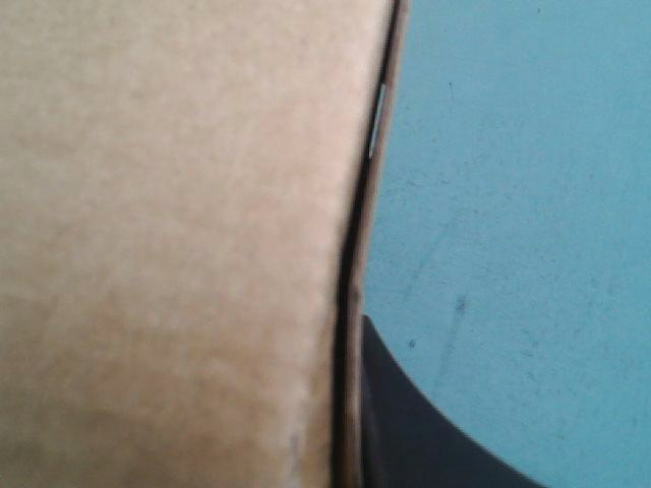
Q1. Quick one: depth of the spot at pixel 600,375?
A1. about 11.4 in

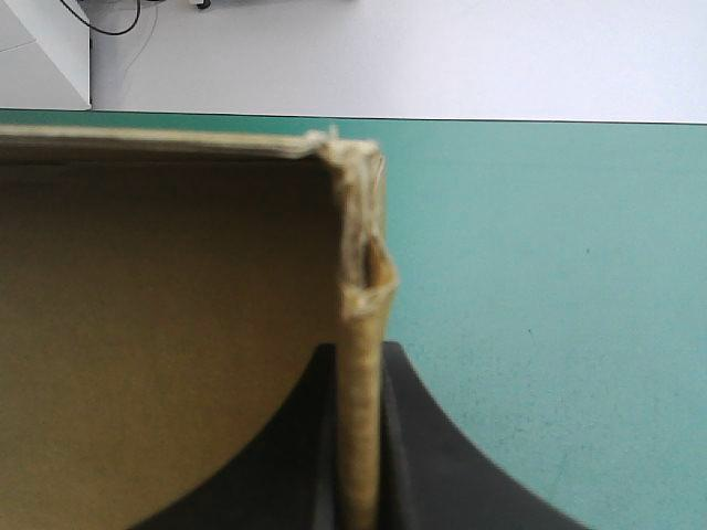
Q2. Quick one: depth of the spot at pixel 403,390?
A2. about 3.8 in

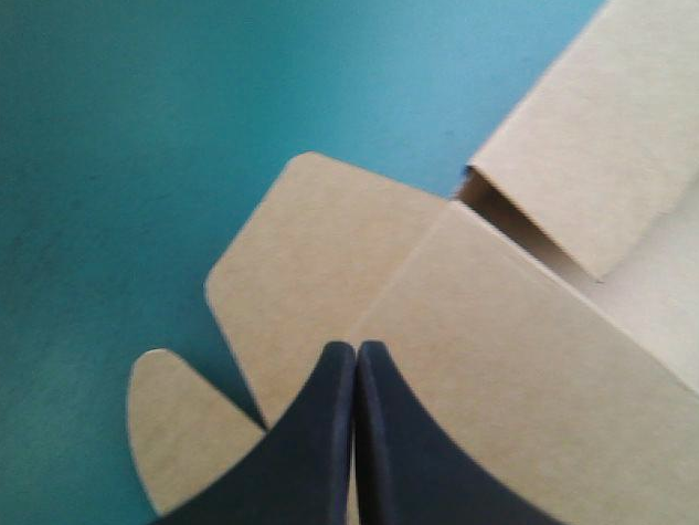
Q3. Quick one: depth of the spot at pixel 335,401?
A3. about 3.7 in

